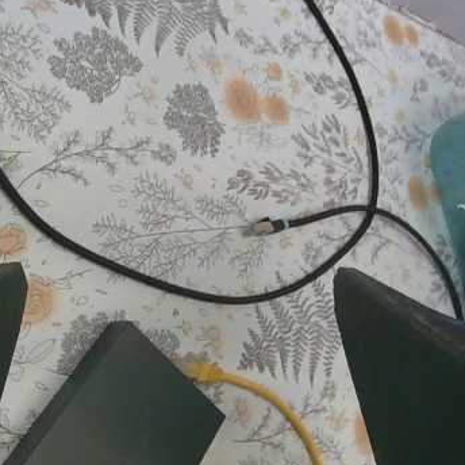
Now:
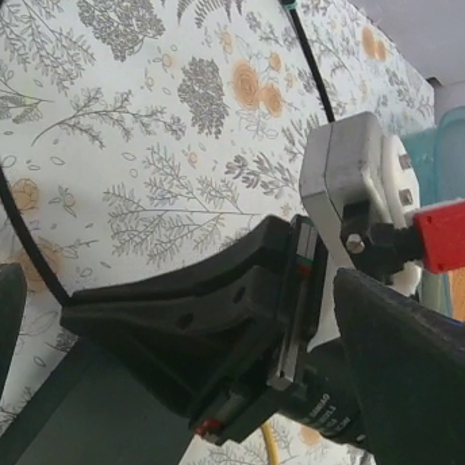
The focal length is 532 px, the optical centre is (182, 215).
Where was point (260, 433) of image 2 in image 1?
[301, 444]
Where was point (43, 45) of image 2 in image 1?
[17, 103]
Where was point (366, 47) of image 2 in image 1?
[391, 35]
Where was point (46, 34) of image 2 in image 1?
[19, 93]
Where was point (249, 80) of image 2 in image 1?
[245, 94]
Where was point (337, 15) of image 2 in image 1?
[348, 11]
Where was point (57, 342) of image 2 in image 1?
[58, 367]
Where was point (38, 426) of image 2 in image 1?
[35, 444]
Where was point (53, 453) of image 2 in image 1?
out of view
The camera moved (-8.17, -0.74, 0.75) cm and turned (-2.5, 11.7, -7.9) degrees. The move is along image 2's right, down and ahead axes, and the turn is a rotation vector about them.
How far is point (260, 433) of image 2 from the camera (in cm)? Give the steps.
Same point in image 1: (301, 444)
Lens distortion: small
With the camera's turn undone = (301, 444) rotated by (2.5, -11.7, 7.9) degrees = (160, 419)
Disparity in x = 160 - 260 = -100 px
Pixels from centre = 160 - 182 = -22 px
Depth = (focal length * move right - pixels from centre * move ahead) / disparity = (532 * (-8.17) - (-22) * 0.75) / (-100) = (-4346.44 - (-16.5)) / (-100) = -4329.94 / (-100) = 43.3 cm
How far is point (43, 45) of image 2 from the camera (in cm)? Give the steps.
Same point in image 1: (17, 103)
Lens distortion: small
With the camera's turn undone = (17, 103) rotated by (2.5, -11.7, 7.9) degrees = (-93, 36)
Disparity in x = -93 - 43 = -136 px
Pixels from centre = -93 - 182 = -275 px
Depth = (focal length * move right - pixels from centre * move ahead) / disparity = (532 * (-8.17) - (-275) * 0.75) / (-136) = (-4346.44 - (-206.25)) / (-136) = -4140.19 / (-136) = 30.4 cm
